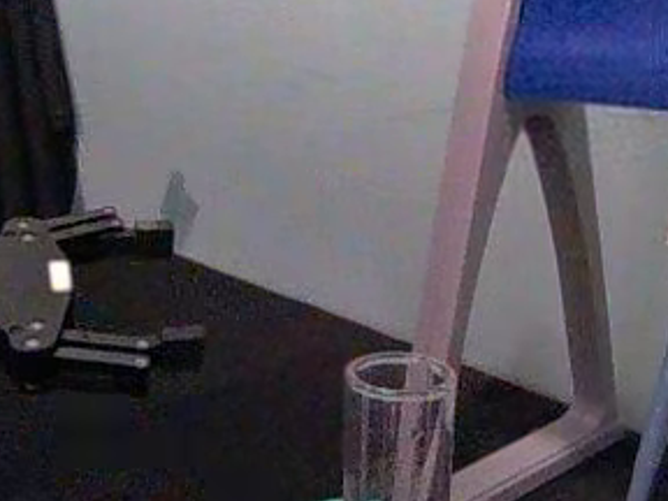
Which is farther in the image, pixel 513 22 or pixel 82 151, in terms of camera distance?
pixel 82 151

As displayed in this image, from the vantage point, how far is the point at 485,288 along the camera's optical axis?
1.933 feet

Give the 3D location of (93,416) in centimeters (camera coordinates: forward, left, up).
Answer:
(55.6, 14.6, -10.1)

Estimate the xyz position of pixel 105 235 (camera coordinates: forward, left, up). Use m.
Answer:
(0.430, 0.107, 0.007)

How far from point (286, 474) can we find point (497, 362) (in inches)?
7.01

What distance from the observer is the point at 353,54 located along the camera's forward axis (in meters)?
0.638

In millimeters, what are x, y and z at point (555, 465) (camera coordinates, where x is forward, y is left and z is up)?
(468, -115, -111)

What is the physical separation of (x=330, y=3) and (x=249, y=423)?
0.298 metres

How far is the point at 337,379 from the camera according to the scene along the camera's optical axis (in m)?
0.598

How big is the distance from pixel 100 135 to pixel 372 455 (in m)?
0.872

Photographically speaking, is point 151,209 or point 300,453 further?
point 151,209

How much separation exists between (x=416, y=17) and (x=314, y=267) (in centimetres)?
22.8

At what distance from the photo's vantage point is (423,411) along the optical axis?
0.132 meters

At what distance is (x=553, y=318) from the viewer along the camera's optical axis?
1.816 feet

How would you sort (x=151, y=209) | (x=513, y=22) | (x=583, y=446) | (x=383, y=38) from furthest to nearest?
(x=151, y=209) > (x=383, y=38) > (x=583, y=446) > (x=513, y=22)

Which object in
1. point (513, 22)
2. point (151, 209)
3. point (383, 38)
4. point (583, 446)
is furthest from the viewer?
point (151, 209)

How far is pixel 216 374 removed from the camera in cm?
61.2

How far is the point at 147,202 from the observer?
0.917 meters

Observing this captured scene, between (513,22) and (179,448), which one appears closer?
(513,22)

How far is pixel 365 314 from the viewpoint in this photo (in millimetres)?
692

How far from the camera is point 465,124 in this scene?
391mm

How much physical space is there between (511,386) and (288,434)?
0.149 m

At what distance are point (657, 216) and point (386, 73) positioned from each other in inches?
8.59
